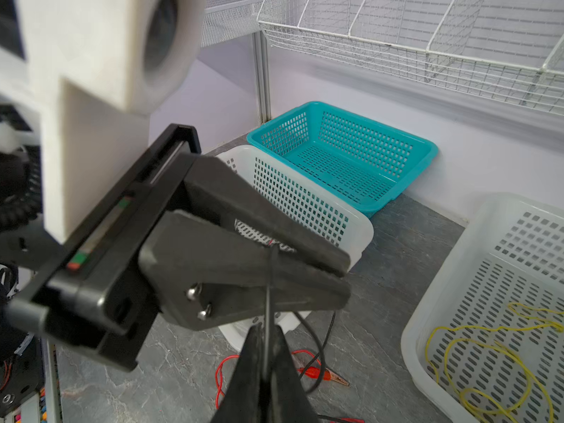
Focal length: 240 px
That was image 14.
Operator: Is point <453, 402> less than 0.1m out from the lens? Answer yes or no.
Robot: No.
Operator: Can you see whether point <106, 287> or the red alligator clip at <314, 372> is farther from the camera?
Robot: red alligator clip at <314, 372>
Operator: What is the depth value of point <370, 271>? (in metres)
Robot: 0.445
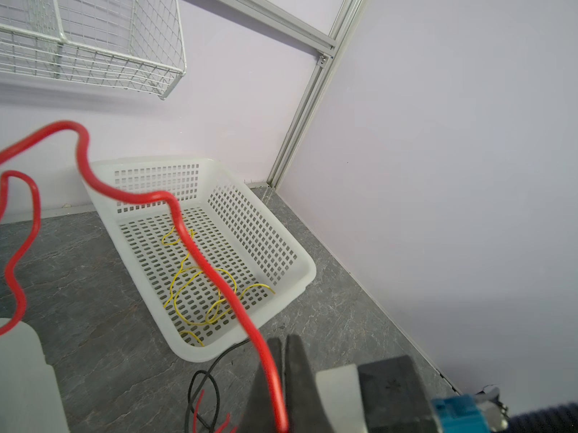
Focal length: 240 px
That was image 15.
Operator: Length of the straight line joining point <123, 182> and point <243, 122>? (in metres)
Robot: 0.302
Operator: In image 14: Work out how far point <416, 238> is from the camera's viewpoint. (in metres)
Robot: 0.491
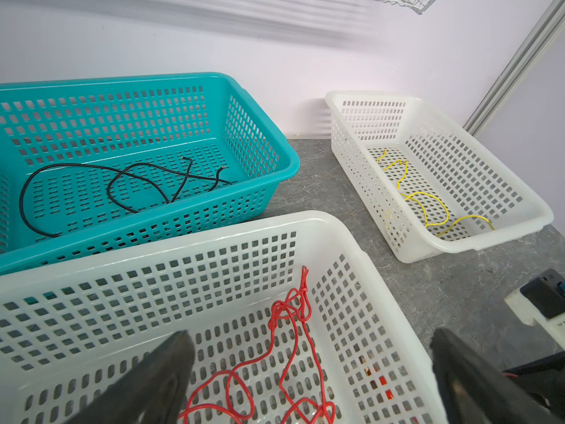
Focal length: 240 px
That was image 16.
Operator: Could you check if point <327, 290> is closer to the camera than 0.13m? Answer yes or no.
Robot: No.
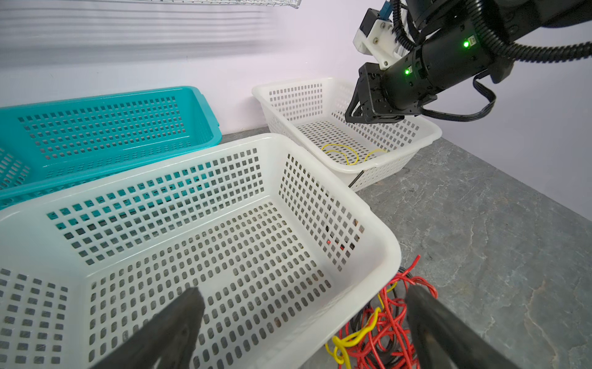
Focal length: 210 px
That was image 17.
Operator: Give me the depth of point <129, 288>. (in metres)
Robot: 0.260
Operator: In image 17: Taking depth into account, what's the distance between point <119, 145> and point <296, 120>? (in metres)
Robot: 0.412
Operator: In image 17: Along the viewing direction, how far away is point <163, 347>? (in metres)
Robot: 0.063
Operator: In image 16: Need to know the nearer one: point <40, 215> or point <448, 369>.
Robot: point <448, 369>
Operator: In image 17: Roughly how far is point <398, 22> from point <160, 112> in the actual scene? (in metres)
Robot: 0.480
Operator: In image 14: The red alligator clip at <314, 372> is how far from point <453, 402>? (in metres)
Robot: 0.160
